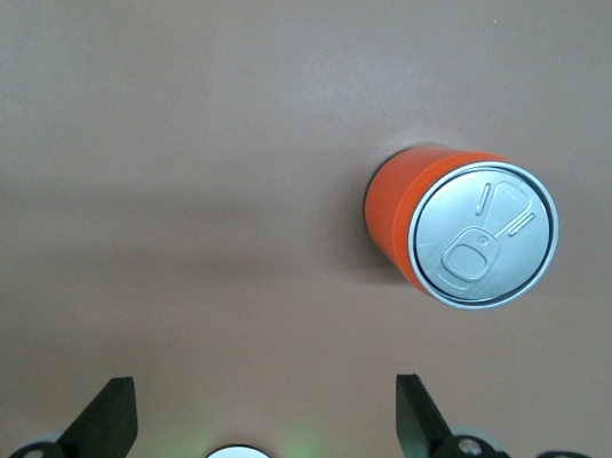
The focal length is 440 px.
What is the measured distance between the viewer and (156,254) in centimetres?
67.8

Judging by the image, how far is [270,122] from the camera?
63.9 centimetres

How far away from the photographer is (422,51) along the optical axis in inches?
24.62

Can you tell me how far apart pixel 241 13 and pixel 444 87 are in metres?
0.306

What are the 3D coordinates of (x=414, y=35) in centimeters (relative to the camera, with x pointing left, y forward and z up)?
(-15.3, 62.0, 27.3)

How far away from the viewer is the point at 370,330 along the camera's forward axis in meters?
0.721

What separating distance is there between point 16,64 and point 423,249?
0.607 m

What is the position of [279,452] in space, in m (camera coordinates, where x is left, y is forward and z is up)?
(0.046, 0.767, -0.387)

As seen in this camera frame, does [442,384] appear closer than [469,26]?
No

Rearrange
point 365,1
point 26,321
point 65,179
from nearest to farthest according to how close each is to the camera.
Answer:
point 365,1 < point 65,179 < point 26,321

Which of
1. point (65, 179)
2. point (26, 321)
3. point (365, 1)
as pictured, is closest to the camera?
point (365, 1)

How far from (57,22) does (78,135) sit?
15.5 centimetres

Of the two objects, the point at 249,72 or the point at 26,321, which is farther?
the point at 26,321

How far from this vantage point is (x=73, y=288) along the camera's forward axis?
68.5 centimetres

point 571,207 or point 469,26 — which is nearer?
point 469,26

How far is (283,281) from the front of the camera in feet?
2.284

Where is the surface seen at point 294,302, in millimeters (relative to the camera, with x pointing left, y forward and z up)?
(18, 705, -116)

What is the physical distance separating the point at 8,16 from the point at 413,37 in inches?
22.21

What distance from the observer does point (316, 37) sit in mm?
615

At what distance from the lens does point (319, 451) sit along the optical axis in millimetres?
769

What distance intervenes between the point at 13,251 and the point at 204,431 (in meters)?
0.425

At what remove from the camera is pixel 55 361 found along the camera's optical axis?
712 mm

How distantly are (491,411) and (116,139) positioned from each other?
752 mm
